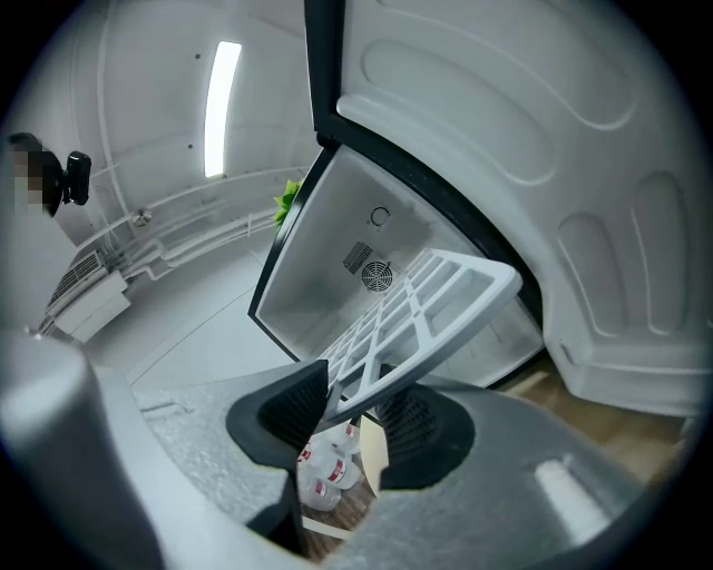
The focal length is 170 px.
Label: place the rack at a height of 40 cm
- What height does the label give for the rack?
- The label gives a height of 40 cm.
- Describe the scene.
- A gripper with black ridged fingers holds a white plastic grid in front of an open, empty white compartment with dark edges. Plastic bottles with red and white labels are visible below. The room has pale walls, a bright ceiling light and pipes along the top.
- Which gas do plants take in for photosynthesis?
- Carbon dioxide
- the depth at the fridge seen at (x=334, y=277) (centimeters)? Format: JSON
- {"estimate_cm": 49.8}
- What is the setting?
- It is an indoor room with pale walls and a bright ceiling light.
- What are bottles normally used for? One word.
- Drinking
